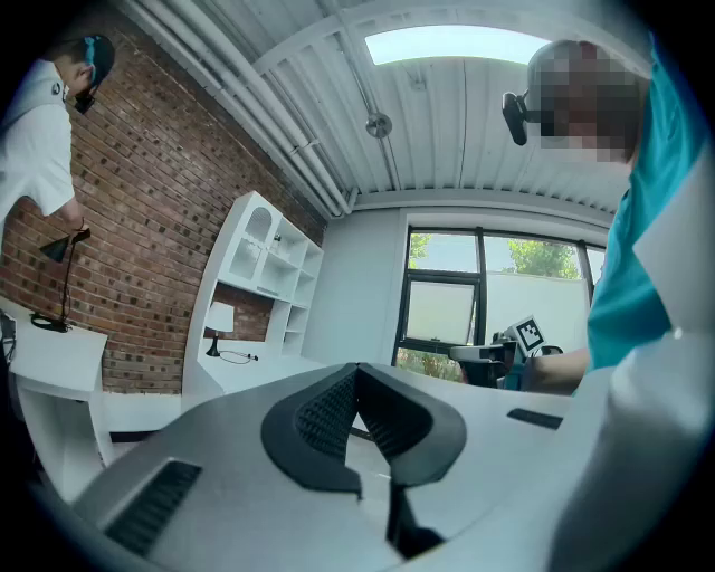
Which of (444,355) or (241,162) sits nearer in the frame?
(241,162)

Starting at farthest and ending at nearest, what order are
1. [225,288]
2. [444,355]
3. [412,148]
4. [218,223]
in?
1. [444,355]
2. [412,148]
3. [225,288]
4. [218,223]

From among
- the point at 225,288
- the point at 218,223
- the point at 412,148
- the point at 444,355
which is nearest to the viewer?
the point at 218,223

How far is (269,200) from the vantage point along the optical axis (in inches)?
57.29

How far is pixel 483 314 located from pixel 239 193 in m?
2.637

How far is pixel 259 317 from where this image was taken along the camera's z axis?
1492 mm

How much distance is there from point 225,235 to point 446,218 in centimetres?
229.2

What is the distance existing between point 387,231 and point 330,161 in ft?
3.635

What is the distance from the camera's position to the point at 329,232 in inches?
93.17

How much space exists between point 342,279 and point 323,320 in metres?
0.534

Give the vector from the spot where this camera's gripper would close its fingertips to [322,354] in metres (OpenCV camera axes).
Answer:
(-0.385, 0.753, 1.716)

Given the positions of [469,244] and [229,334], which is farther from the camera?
[469,244]

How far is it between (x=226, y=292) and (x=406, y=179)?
225.8 centimetres

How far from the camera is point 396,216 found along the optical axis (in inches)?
81.15

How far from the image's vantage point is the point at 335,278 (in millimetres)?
2073

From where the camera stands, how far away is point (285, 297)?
1.484 meters

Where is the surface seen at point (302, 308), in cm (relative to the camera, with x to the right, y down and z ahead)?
(-56.3, 26.2, 173.2)

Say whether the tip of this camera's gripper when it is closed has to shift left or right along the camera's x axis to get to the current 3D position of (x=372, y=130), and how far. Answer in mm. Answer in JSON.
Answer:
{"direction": "right", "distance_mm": 119}

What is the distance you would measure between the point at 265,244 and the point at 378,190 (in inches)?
66.47

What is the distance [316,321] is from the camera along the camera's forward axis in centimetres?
198.0

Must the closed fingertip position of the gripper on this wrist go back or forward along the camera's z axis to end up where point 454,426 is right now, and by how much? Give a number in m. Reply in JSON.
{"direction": "back", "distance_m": 0.068}

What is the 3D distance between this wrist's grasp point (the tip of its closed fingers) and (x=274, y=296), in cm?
136.0

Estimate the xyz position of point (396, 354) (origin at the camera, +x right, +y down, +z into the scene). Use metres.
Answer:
(0.464, 0.806, 1.815)

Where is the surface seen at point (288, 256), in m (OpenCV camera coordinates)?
(-0.663, -0.278, 1.608)

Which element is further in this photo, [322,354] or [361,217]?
[361,217]

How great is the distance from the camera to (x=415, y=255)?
2.167m

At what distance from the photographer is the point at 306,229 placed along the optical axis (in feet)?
6.600
